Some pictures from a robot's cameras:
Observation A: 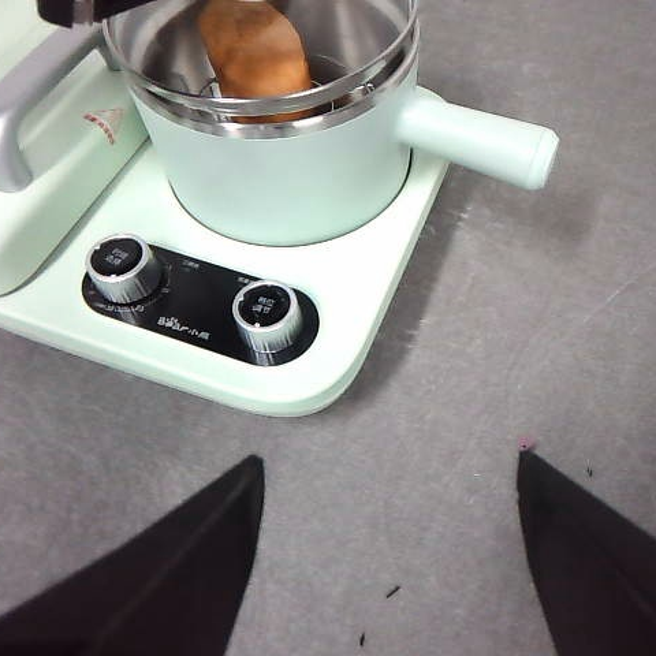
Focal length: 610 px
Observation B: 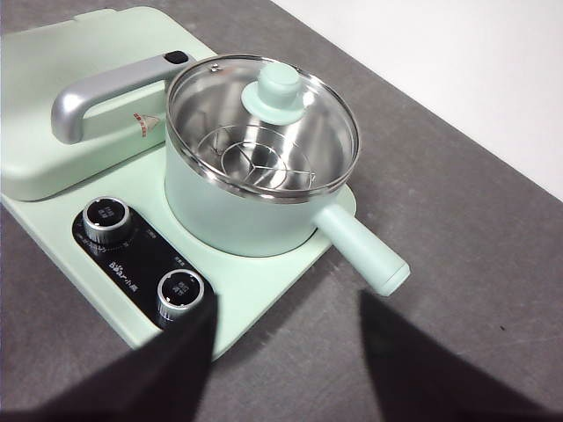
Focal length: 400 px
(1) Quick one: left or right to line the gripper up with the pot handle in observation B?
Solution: left
